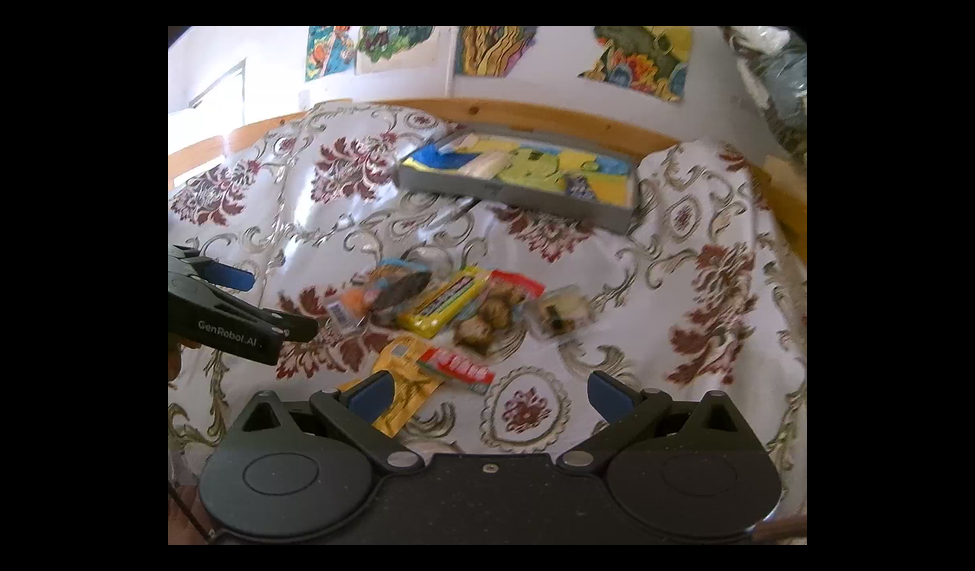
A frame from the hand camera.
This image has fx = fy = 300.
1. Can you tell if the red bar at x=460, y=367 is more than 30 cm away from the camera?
no
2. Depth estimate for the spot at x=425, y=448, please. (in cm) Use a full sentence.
The z-distance from the camera to the spot at x=425, y=448 is 18.2 cm.
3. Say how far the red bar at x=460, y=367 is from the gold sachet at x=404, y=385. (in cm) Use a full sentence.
The straight-line distance between the red bar at x=460, y=367 and the gold sachet at x=404, y=385 is 4.6 cm.
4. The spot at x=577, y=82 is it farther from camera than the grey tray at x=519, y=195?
yes
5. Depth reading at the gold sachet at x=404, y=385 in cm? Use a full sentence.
In this image, the depth of the gold sachet at x=404, y=385 is roughly 21.1 cm.
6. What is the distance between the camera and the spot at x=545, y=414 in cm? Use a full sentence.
The spot at x=545, y=414 sits 20.0 cm from the camera.
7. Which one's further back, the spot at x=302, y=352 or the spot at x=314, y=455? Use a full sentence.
Between the spot at x=302, y=352 and the spot at x=314, y=455, the object deeper in the scene is the spot at x=302, y=352.
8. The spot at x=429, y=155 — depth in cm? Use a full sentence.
The distance from the camera to the spot at x=429, y=155 comes out to 46.5 cm.
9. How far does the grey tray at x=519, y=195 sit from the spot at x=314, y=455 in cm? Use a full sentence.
distance from the spot at x=314, y=455 to the grey tray at x=519, y=195 is roughly 36.3 cm
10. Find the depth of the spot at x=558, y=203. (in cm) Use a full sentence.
Looking through the camera, the spot at x=558, y=203 is about 34.6 cm away.
